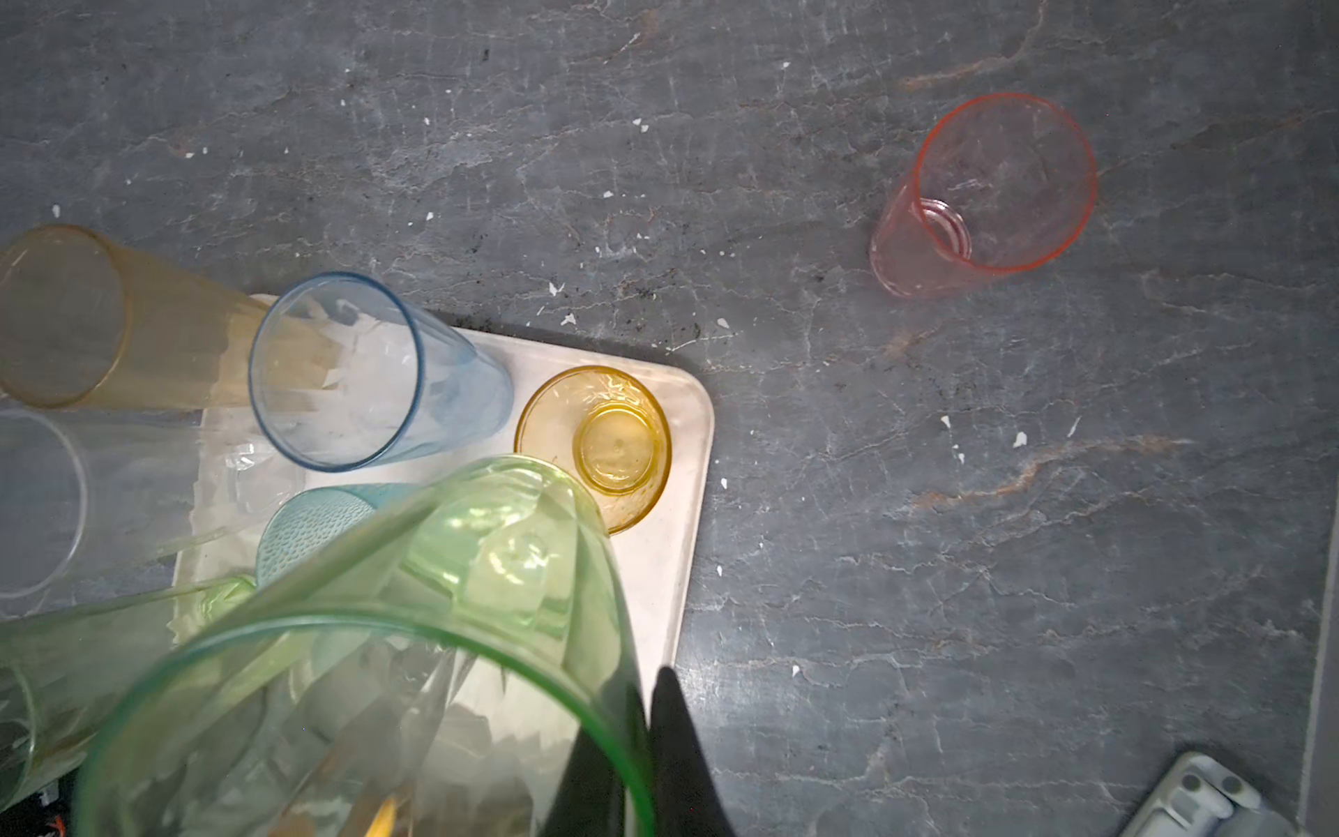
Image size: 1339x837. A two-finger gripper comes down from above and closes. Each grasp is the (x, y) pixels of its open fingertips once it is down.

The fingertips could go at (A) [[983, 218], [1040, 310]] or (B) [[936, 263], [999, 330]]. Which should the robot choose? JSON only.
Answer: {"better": "A", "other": "finger_hits_object"}

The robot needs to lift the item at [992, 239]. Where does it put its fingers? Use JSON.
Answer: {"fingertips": [[867, 276], [944, 225]]}

